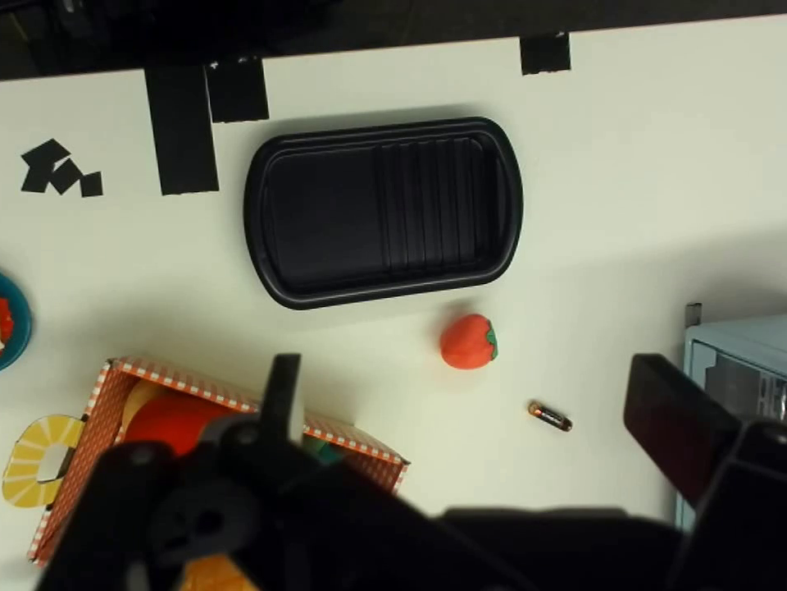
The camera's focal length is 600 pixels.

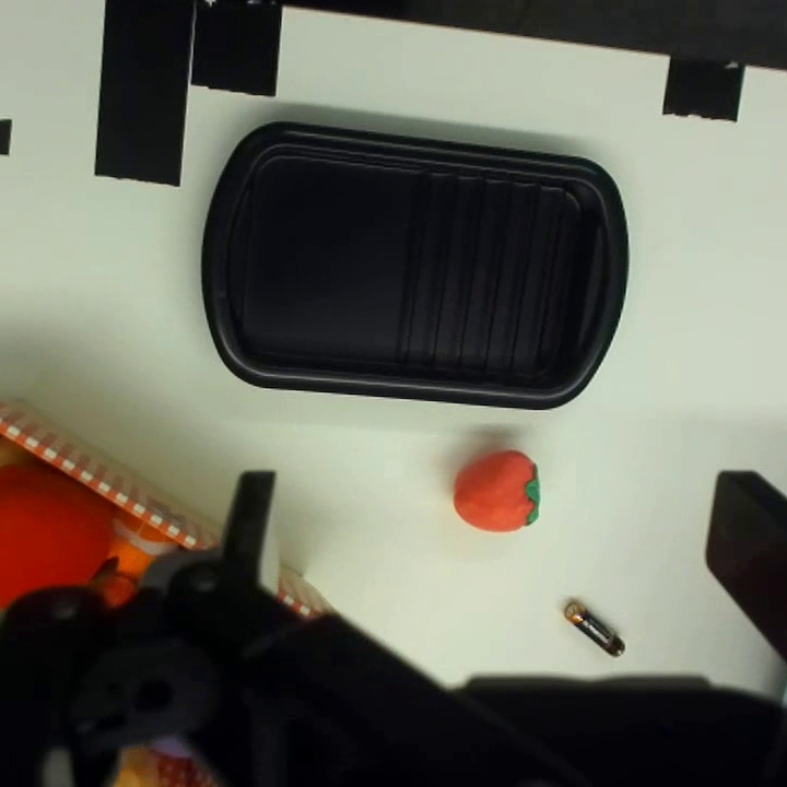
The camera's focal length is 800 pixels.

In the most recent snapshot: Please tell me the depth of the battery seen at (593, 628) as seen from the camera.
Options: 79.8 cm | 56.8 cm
56.8 cm
